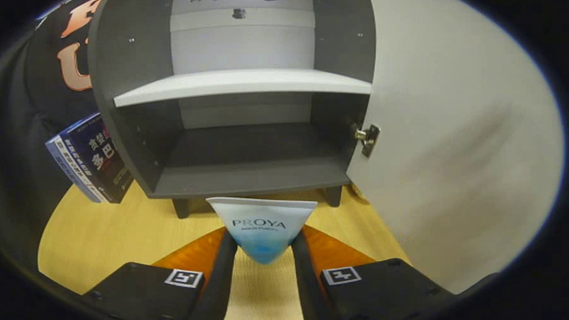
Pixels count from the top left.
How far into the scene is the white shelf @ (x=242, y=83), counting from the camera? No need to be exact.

9 in

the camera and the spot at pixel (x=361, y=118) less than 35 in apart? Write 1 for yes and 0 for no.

1

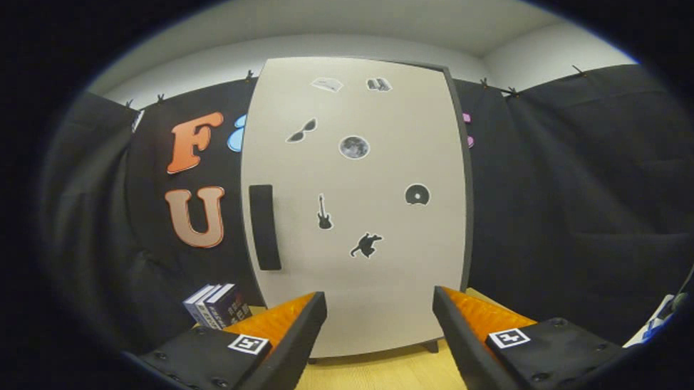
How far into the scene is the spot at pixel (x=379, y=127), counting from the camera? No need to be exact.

11 in

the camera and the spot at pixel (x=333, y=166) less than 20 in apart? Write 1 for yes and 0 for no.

1

